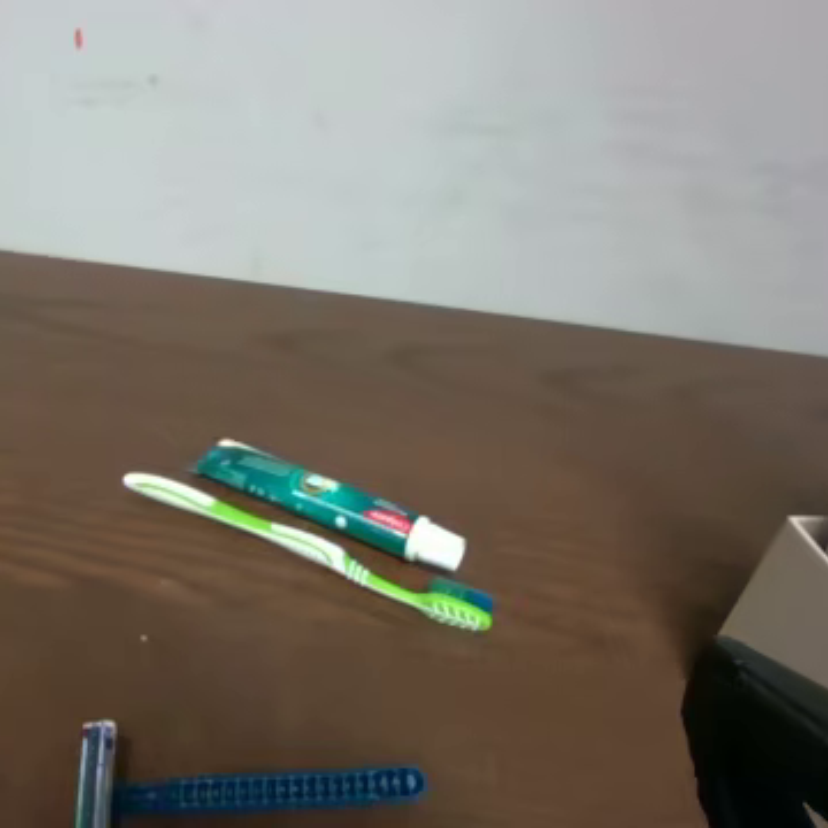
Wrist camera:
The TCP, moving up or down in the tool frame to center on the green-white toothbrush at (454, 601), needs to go 0.143 m down.
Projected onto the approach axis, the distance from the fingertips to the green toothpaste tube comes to 0.231 m.
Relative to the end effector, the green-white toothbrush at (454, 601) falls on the right.
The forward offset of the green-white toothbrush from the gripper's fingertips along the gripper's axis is 0.186 m.
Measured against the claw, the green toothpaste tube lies right.
